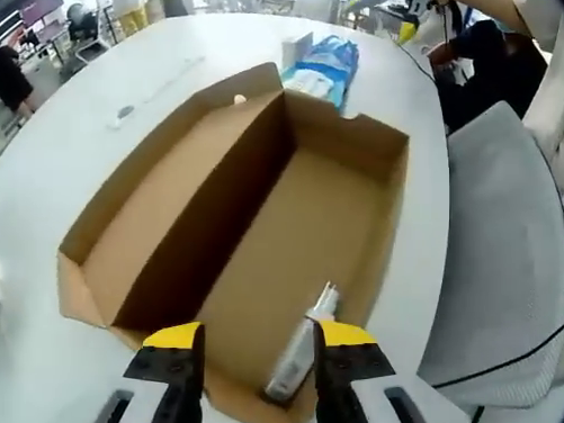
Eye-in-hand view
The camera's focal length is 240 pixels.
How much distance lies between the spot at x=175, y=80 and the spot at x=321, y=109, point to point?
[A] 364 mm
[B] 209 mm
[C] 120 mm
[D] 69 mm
[A]

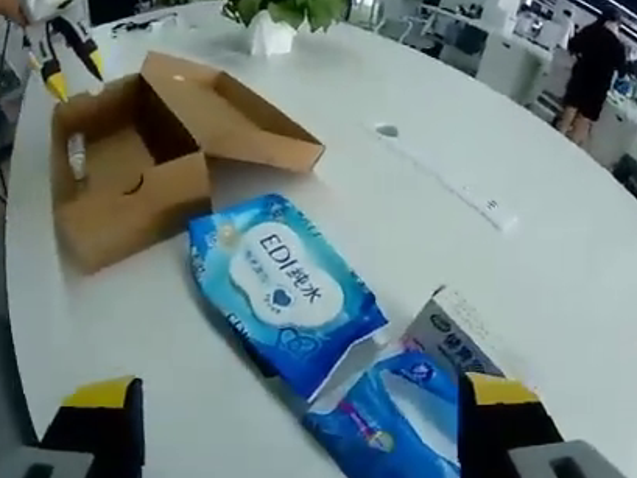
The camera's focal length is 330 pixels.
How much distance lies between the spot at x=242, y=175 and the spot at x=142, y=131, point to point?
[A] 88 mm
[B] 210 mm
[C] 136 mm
[B]

